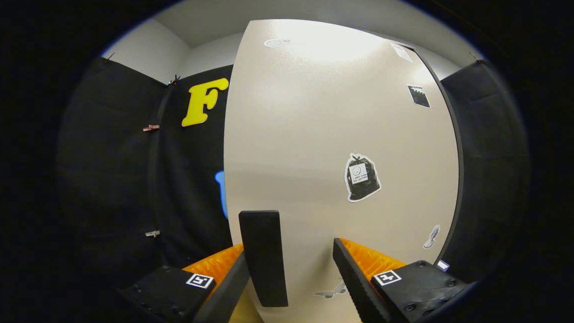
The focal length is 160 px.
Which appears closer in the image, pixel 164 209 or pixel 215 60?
pixel 164 209

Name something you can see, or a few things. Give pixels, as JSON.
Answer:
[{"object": "handle", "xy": [264, 256]}]

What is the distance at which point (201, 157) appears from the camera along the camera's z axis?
727mm

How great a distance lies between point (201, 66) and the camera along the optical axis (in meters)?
0.837

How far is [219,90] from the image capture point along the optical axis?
0.770 meters

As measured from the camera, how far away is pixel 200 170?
2.361 ft

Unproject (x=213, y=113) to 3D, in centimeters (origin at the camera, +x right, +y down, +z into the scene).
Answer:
(-38.0, -28.6, 75.2)

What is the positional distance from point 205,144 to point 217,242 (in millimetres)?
563

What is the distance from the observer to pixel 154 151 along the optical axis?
0.736 meters

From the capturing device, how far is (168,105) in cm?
79.4

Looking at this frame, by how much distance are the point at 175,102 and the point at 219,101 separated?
0.362m

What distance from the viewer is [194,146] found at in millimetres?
738

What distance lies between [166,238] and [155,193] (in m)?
0.319

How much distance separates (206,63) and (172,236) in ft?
4.235

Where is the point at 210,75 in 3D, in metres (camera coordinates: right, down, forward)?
(-0.477, -0.618, 0.797)

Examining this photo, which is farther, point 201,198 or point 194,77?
point 194,77

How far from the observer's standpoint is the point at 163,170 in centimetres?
73.8
